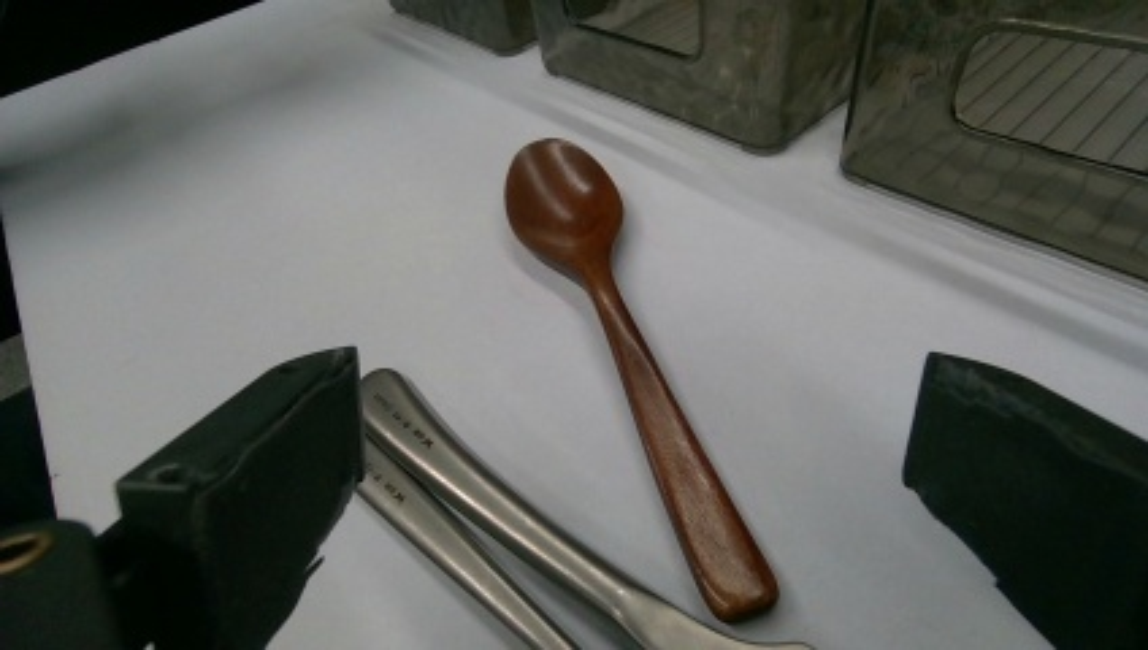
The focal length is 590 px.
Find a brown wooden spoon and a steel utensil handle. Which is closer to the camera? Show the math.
Brown wooden spoon: pixel (564, 201), depth ≈ 20.3 cm
Steel utensil handle: pixel (399, 499), depth ≈ 15.2 cm
Comparison: 15.2 < 20.3
Closer: steel utensil handle
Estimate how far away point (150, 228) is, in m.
0.280
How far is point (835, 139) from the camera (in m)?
0.231
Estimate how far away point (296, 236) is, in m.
0.251
